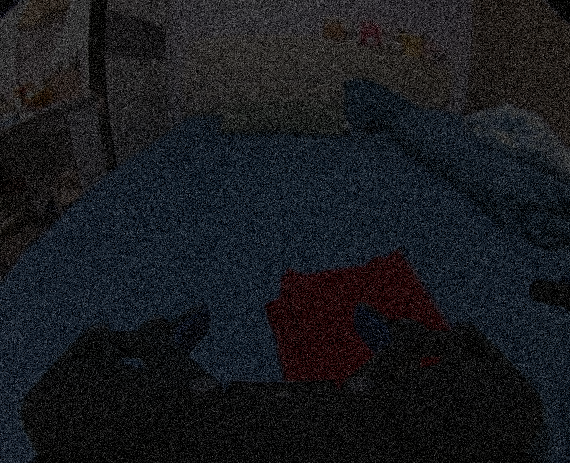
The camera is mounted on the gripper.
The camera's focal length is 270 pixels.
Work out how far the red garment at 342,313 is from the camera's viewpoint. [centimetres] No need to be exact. I'd estimate 31 cm.
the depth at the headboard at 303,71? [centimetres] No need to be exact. It's 134 cm away.
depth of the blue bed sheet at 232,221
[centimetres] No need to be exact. Around 51 cm.
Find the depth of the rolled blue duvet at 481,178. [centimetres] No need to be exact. Roughly 58 cm from the viewpoint.
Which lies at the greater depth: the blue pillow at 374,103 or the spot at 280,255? Probably the blue pillow at 374,103.
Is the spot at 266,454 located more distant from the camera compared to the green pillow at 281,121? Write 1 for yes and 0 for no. 0
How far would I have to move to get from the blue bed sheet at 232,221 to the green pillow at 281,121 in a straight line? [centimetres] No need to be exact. Best guess: 84 cm.
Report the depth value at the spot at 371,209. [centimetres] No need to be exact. Depth: 58 cm.
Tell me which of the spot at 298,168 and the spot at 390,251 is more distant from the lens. Looks like the spot at 298,168.
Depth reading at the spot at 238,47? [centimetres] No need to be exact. Roughly 126 cm.
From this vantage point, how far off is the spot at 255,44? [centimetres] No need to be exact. Close to 125 cm.
